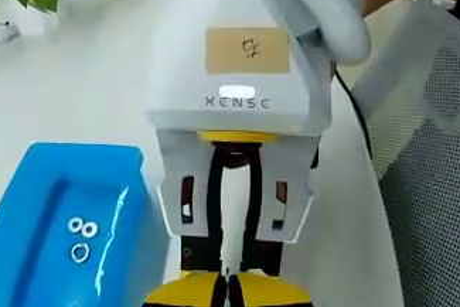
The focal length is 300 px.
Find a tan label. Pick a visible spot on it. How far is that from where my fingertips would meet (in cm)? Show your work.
Where the fingertips would meet: at (234, 279), depth ≈ 11.6 cm
Tan label: at (248, 50), depth ≈ 8.7 cm
Ahead = object depth − fingertip depth = 8.7 − 11.6 = -2.9 cm
Right of the fingertips ≈ 0.3 cm
Down from the fingertips ≈ -8.5 cm
Total distance = √(ahead² + right² + down²) = √((-2.9)² + 0.3² + (-8.5)²) = 9.0 cm
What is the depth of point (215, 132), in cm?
9.7
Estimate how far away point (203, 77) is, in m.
0.09
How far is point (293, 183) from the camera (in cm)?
15.4
